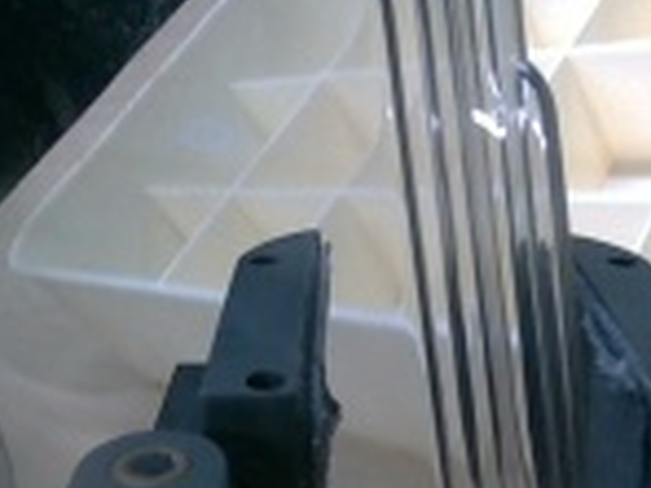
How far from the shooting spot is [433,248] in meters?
0.09

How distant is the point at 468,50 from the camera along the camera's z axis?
89mm

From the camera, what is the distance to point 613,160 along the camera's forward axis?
0.31 meters

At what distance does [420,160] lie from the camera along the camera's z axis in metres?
0.09

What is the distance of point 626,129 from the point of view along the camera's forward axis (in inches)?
11.82

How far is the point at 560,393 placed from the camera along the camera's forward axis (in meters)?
0.09

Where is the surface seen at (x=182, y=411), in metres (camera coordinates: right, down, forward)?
(-0.012, 0.014, 0.082)

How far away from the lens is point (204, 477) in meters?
0.07

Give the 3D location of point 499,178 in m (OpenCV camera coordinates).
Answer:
(0.017, -0.006, 0.090)

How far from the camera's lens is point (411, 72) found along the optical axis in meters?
0.09

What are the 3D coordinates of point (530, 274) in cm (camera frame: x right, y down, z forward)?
(2.0, 0.3, 9.1)

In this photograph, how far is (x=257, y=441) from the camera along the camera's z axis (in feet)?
0.25
